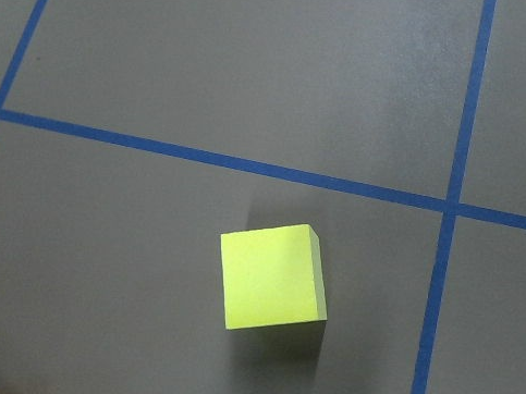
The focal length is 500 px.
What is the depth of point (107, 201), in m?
0.411
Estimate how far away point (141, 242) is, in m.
0.400
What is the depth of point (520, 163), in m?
0.392
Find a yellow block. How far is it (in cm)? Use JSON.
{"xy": [272, 265], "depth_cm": 32.7}
